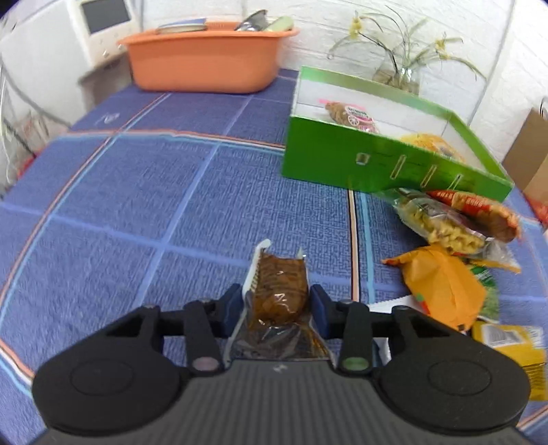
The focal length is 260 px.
1. How far are pixel (368, 234) and pixel (431, 280) from each other, in inches? Reply in plain English.
The distance separating pixel (368, 234) and pixel (431, 280) is roughly 3.1 in.
2. yellow packet visible?
yes
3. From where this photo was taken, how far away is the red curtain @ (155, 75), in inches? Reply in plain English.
I don't see any red curtain in this image.
4. So how far away from us is the green box @ (377, 161) in this picture, in inches? Reply in plain English.
The camera's distance to the green box @ (377, 161) comes out to 8.8 in.
